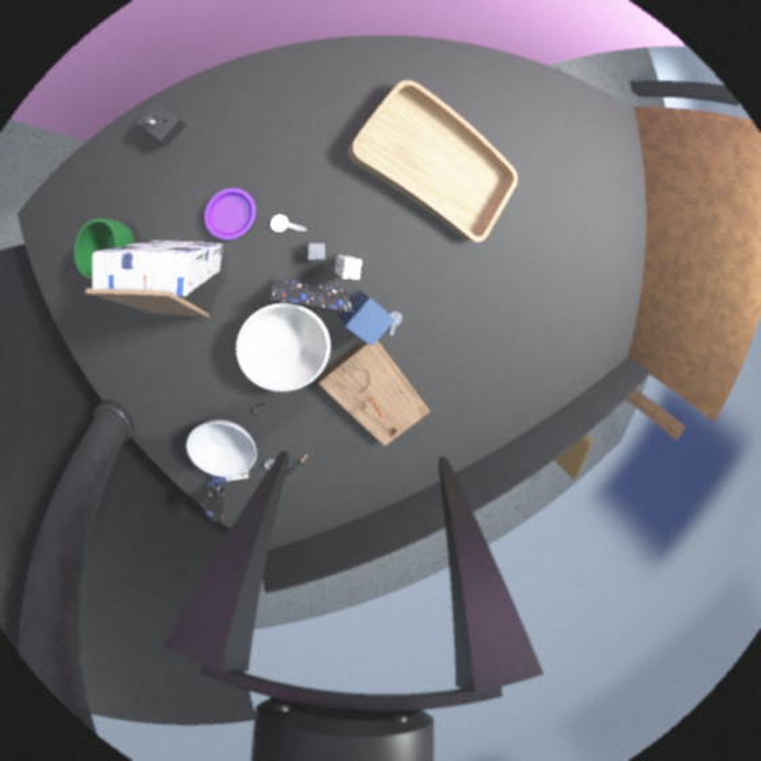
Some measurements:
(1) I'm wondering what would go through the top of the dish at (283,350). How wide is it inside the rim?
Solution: Around 128 mm
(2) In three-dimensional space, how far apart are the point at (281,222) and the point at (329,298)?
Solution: Around 131 mm
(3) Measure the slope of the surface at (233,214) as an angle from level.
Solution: Around 0°
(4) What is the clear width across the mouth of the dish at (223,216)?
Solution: Around 62 mm
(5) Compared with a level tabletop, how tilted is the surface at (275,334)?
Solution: Around 0°
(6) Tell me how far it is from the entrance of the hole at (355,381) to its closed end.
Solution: Around 3 mm
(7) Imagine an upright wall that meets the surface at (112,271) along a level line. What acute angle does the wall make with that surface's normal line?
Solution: Around 0°
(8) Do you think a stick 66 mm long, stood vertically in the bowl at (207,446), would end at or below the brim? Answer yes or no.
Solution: No
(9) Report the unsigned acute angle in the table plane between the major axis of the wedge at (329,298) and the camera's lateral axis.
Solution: Around 17°
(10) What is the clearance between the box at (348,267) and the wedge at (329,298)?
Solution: Around 24 mm
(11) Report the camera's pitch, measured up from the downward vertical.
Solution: Around 36°
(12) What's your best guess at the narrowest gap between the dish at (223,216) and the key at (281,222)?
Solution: Around 26 mm
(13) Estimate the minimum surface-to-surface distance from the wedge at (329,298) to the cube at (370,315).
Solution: Around 7 mm
